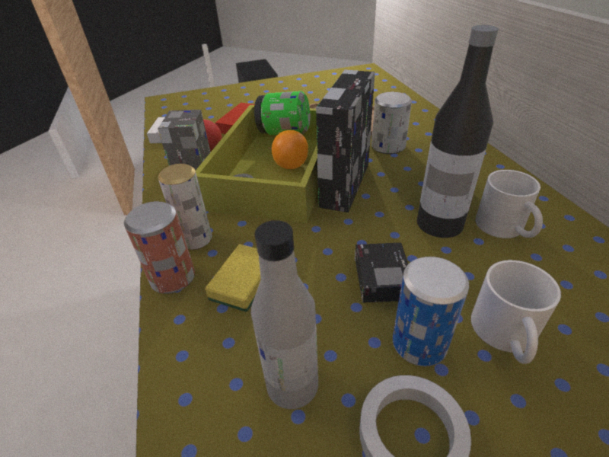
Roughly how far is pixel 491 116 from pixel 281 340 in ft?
1.328

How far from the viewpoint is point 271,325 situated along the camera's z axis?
342mm

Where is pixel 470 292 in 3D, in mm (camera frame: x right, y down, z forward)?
(231, 89, 546)

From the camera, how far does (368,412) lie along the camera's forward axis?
402mm

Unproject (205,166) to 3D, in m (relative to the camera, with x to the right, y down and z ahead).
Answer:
(-0.175, -0.110, 0.696)

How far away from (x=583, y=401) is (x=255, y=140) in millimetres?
750

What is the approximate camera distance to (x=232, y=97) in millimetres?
1124

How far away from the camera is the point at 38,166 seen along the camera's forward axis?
2.368 m

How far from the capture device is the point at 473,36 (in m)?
0.470

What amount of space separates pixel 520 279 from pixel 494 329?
77mm

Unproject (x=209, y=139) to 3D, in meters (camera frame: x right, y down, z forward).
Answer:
(-0.200, -0.187, 0.831)

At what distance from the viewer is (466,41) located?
85.9cm

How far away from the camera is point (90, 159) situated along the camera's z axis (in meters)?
2.405

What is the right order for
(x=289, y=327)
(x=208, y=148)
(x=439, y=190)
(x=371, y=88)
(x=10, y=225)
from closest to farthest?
(x=289, y=327) < (x=439, y=190) < (x=371, y=88) < (x=208, y=148) < (x=10, y=225)

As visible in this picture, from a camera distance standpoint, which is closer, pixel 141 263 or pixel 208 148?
pixel 141 263

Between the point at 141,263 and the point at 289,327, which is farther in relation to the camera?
the point at 141,263

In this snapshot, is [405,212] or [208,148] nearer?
[405,212]

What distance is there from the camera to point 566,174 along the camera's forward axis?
69.0 cm

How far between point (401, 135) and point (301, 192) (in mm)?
304

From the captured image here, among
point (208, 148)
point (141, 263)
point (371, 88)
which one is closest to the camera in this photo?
point (141, 263)

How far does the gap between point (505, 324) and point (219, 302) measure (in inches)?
14.26

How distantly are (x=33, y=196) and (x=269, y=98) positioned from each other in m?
1.931

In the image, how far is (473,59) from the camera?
482 mm
